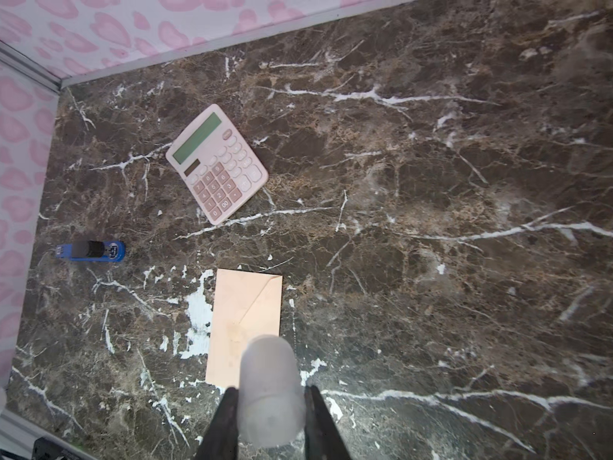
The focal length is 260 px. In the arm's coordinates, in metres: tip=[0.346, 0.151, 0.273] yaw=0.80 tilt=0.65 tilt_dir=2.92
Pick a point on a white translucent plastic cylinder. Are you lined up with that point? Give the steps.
White translucent plastic cylinder: at (269, 388)
Spot straight below the gripper: (266, 378)
Error right in the picture: about 0.004 m
Error up in the picture: about 0.001 m
Picture right, in the arm's axes = (cos(yaw), sin(yaw)) = (cos(0.80), sin(0.80)) = (0.697, 0.717)
Picture up, in the arm's axes = (-sin(yaw), cos(yaw)) = (-0.717, 0.697)
Move = error right * picture right + error up * picture up = 0.004 * (0.697, 0.717) + 0.001 * (-0.717, 0.697) = (0.002, 0.004) m
Target = tip + move = (0.346, 0.151) + (0.002, 0.004) = (0.348, 0.155) m
Length of the move = sqrt(0.002^2 + 0.004^2) = 0.004 m
Lined up (within 0.02 m)? 0.004 < 0.02, so yes
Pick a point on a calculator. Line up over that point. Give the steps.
Calculator: at (211, 155)
Spot straight below the gripper: (266, 378)
Error right in the picture: about -0.197 m
Error up in the picture: about 0.187 m
Picture right, in the arm's axes = (cos(yaw), sin(yaw)) = (cos(0.80), sin(0.80)) = (0.697, 0.717)
Picture up, in the arm's axes = (-sin(yaw), cos(yaw)) = (-0.717, 0.697)
Move = error right * picture right + error up * picture up = -0.197 * (0.697, 0.717) + 0.187 * (-0.717, 0.697) = (-0.271, -0.011) m
Target = tip + move = (0.346, 0.151) + (-0.271, -0.011) = (0.075, 0.140) m
Length of the move = sqrt((-0.271)^2 + (-0.011)^2) = 0.271 m
Already lined up (within 0.02 m)? 0.271 >= 0.02, so no
